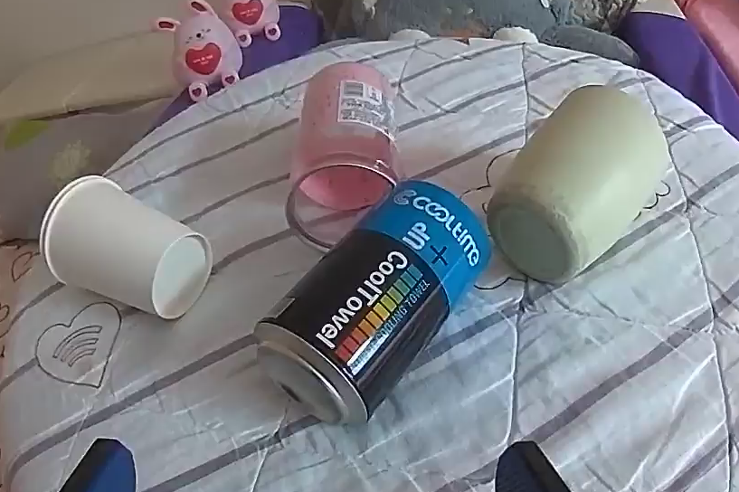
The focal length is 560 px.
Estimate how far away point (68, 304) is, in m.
0.357
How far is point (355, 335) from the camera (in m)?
0.227
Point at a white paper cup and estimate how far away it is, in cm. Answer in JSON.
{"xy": [104, 241], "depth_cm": 30.9}
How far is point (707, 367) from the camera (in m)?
0.225
